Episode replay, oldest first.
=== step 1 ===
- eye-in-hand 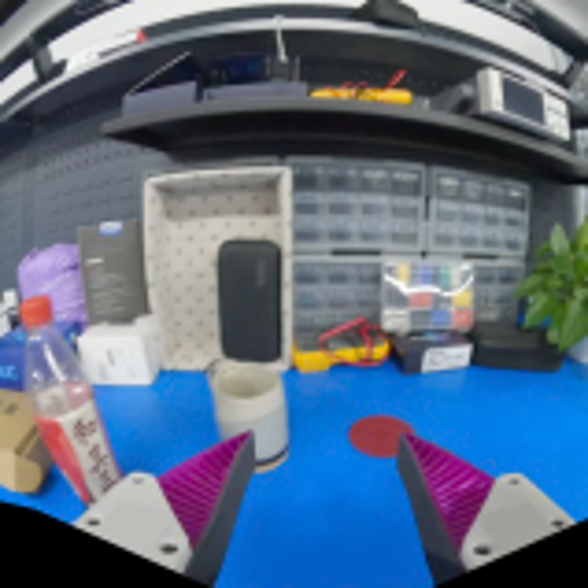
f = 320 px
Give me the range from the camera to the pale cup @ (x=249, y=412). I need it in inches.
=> ~11.9 inches
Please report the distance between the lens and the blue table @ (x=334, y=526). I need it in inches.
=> ~9.7 inches
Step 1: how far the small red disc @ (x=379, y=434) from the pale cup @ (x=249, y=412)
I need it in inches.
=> ~7.3 inches
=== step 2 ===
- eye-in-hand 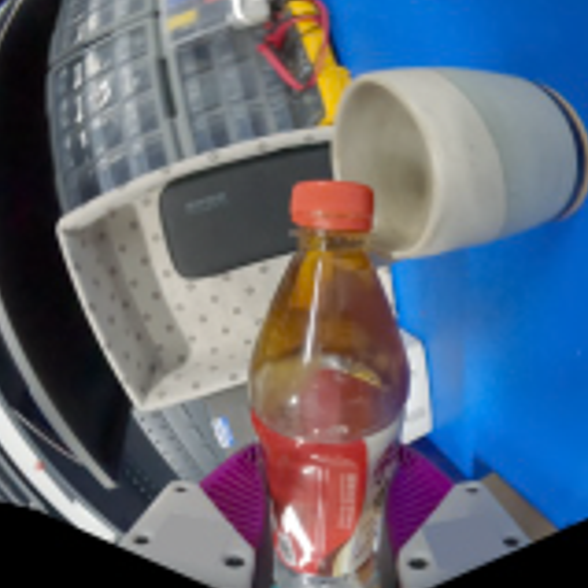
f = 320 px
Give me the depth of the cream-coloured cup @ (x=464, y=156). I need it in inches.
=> ~3.0 inches
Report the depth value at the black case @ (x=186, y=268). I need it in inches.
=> ~12.3 inches
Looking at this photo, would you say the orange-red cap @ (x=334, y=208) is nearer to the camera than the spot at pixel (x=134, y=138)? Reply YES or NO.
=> YES
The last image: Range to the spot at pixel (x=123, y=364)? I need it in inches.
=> ~13.4 inches
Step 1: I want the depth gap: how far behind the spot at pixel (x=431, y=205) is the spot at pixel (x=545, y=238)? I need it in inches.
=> ~5.9 inches
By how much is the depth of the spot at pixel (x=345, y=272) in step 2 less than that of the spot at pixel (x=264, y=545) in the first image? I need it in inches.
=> 5.3 inches
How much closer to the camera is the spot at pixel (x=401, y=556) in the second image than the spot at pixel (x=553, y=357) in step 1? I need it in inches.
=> 15.9 inches
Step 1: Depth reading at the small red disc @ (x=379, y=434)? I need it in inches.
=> ~15.0 inches
